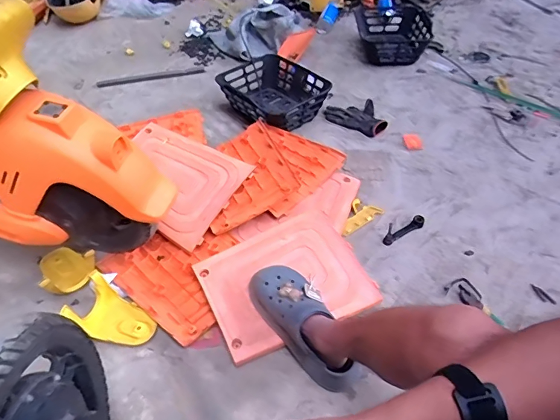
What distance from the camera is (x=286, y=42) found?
170.0 cm

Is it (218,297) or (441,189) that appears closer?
(218,297)

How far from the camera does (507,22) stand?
222.6cm

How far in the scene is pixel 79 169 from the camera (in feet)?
2.396

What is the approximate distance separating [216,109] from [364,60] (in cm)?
71.4

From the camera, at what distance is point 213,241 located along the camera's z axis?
99.6cm

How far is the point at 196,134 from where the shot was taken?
125.0 cm

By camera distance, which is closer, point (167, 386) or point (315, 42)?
point (167, 386)

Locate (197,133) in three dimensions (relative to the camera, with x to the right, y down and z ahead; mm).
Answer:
(-244, -227, 1256)

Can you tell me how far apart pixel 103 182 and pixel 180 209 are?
0.289 meters

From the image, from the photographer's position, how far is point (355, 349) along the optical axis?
0.637m

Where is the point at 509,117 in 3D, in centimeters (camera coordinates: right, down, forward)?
(80.3, -32.4, 145.1)

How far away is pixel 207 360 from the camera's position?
2.732 feet

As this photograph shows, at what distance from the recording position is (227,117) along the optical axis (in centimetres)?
143.9

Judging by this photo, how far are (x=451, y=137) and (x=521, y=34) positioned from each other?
46.16 inches

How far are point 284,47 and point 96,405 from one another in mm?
1458

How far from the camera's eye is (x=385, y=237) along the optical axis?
102.9 cm

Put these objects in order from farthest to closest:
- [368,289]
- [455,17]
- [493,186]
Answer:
[455,17] > [493,186] > [368,289]

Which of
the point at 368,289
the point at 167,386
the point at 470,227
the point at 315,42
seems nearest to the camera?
the point at 167,386

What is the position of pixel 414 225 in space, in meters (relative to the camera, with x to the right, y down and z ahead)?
(0.340, 0.040, 1.057)

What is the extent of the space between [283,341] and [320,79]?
89.9 centimetres

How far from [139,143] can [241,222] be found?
348 millimetres

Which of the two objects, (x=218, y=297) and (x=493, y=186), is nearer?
(x=218, y=297)
